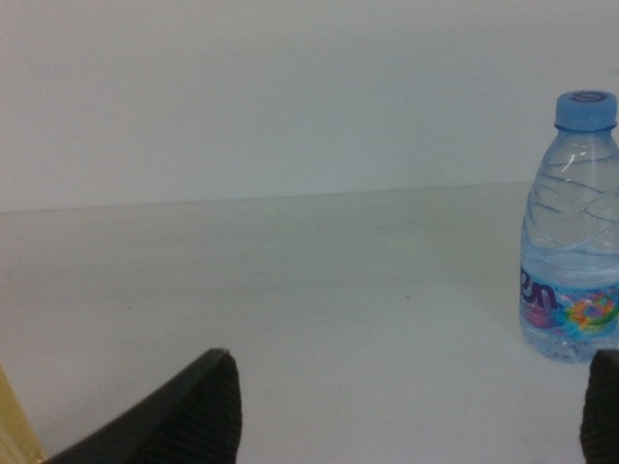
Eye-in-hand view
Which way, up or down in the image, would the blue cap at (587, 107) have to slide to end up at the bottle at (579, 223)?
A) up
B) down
B
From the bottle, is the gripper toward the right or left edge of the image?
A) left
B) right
A
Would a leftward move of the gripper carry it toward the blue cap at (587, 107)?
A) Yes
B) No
B
